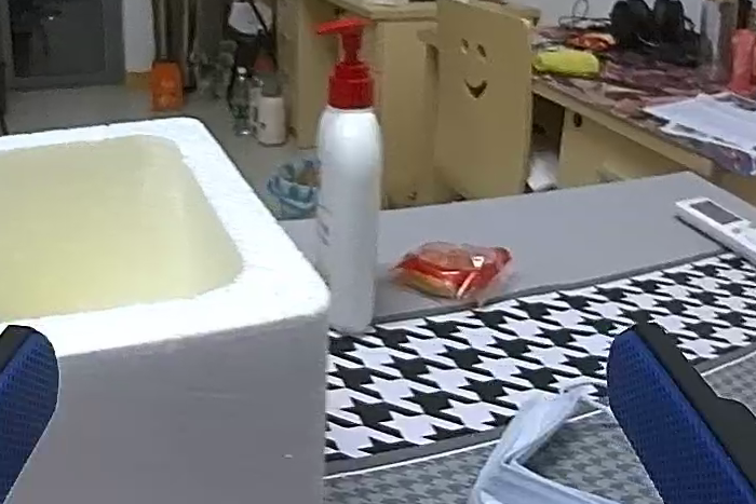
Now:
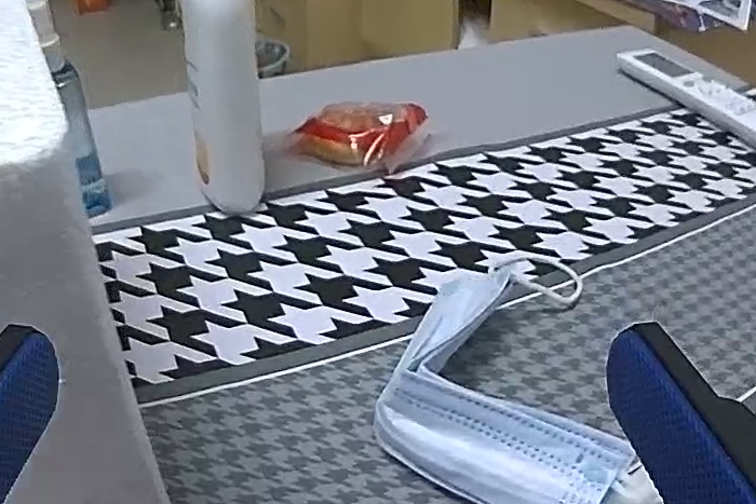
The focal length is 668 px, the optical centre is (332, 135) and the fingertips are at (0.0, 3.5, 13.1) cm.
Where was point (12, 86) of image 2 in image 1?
[269, 252]
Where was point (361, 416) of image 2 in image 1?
[456, 501]
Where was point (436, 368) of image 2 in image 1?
[519, 462]
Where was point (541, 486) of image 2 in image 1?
out of view
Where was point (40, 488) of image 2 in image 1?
out of view
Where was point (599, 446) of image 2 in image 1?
out of view
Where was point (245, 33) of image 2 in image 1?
[375, 190]
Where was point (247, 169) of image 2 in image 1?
[363, 300]
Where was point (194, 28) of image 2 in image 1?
[332, 179]
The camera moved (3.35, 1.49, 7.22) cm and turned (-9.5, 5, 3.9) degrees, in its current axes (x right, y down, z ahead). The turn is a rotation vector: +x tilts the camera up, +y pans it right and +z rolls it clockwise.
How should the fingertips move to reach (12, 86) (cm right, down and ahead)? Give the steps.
In image 1: (269, 252)
Lens distortion: too large to triangulate
Depth: about 13.0 cm
Right of the camera: about -6.8 cm
Down from the camera: about -1.0 cm
Offset = (right, down, depth) - fingertips = (-6.8, -1.0, 13.0) - (0.0, 3.5, 13.1) = (-6.8, -4.5, -0.1) cm
Between the fingers? no
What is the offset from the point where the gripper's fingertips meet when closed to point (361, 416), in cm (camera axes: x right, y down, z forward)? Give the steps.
In image 1: (456, 501)
Lens distortion: too large to triangulate
Depth: about 24.7 cm
Right of the camera: about 1.2 cm
Down from the camera: about 11.1 cm
Offset = (right, down, depth) - fingertips = (1.2, 11.1, 24.7) - (0.0, 3.5, 13.1) = (1.2, 7.6, 11.6) cm
Between the fingers? no
